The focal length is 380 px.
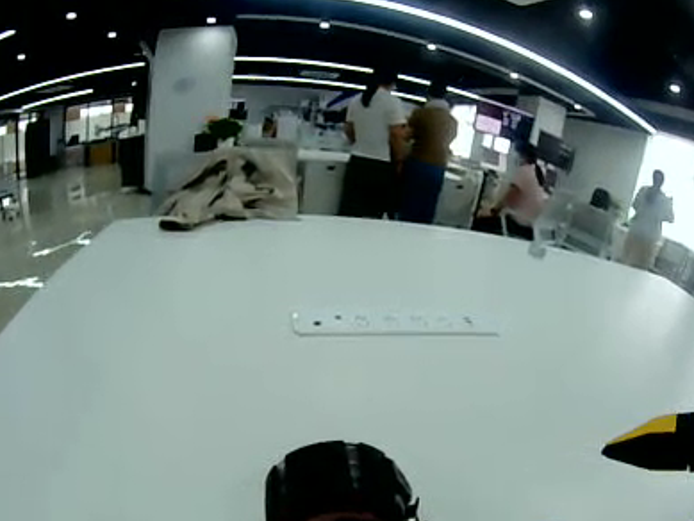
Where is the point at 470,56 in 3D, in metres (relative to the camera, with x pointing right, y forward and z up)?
(1.712, 4.875, 3.155)

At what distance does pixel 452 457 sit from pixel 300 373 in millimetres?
178

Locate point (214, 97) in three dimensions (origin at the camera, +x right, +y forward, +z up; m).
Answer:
(-1.882, 4.945, 2.458)

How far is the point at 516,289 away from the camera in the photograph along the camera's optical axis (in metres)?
0.726

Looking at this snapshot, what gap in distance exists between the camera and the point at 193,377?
0.357 m

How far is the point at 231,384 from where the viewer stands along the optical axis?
0.354 m

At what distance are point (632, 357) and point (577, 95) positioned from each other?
20.456 ft

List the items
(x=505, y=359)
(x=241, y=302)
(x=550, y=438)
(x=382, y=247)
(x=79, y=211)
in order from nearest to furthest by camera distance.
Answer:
(x=550, y=438), (x=505, y=359), (x=241, y=302), (x=382, y=247), (x=79, y=211)

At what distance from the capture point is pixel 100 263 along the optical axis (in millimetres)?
623

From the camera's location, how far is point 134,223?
863 millimetres

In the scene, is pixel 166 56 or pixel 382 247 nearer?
pixel 382 247

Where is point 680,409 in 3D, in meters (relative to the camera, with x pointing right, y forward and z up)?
(0.530, 0.391, -0.195)

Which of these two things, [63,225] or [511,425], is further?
[63,225]

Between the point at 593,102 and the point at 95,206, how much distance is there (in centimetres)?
735.5

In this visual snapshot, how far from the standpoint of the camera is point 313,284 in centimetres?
60.1

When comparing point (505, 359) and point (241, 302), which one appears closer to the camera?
point (505, 359)

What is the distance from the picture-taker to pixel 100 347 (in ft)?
1.259

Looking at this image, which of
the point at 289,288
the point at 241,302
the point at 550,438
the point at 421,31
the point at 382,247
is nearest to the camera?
the point at 550,438

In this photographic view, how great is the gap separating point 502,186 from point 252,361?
3.067m

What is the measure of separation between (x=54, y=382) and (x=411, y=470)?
386mm

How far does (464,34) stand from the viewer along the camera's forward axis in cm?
417.2

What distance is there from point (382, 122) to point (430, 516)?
254.3 cm

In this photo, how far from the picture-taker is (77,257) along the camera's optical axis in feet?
2.102
